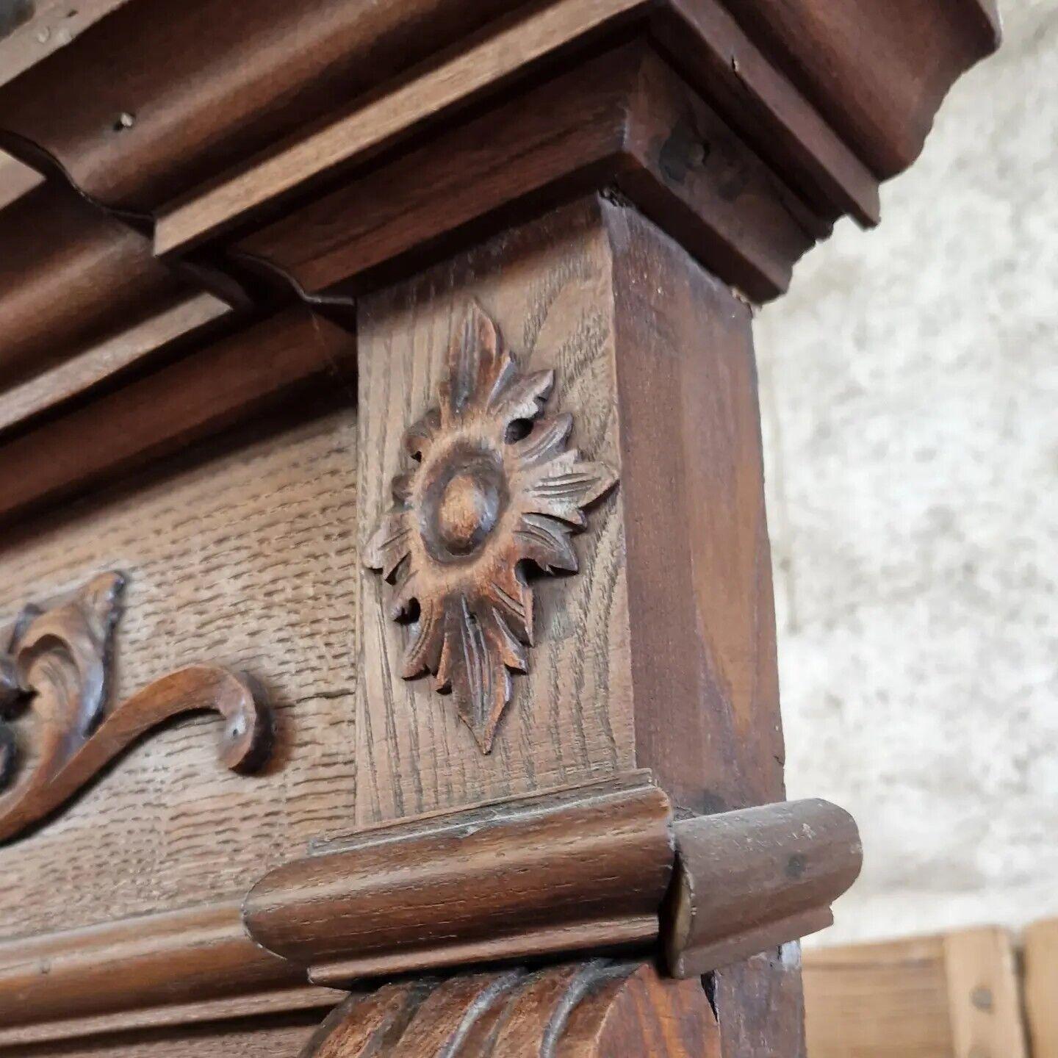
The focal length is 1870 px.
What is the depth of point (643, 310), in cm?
48.2
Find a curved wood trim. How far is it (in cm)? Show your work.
Position in the image: (476, 884)
Endpoints: (247, 928), (670, 848)
Apparent span = √((670 − 247)² + (928 − 848)²) = 430 px
Actual span ≈ 9.9 cm
Depth = focal length × actual span ÷ apparent span = 1870 × 9.9 ÷ 430 = 43.1 cm
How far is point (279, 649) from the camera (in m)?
0.575
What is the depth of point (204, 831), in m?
0.574
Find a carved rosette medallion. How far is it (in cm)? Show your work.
Position in the image: (481, 523)
Endpoints: (481, 748), (497, 329)
Apparent span = √((497 − 481)² + (748 − 329)²) = 419 px
Actual span ≈ 10.6 cm
Depth = focal length × actual span ÷ apparent span = 1870 × 10.6 ÷ 419 = 47.3 cm
